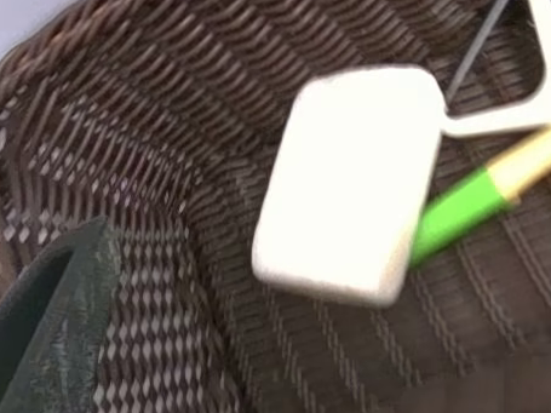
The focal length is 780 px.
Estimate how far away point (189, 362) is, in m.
0.322
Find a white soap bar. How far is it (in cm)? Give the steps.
Pixel: (365, 122)
Opposite edges: (318, 297), (381, 67)
Span in the image = √((381 - 318)² + (297 - 67)²) = 238 px
Real span ≈ 9.3 cm
Depth = focal length × real span / span in the image = 780 × 9.3 / 238 = 30.5 cm
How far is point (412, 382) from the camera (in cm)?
30.4
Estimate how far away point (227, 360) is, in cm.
33.5
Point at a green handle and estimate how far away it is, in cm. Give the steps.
Pixel: (471, 201)
Opposite edges: (414, 238), (496, 186)
Span in the image = √((496 - 414)² + (238 - 186)²) = 97 px
Real span ≈ 3.6 cm
Depth = focal length × real span / span in the image = 780 × 3.6 / 97 = 28.9 cm
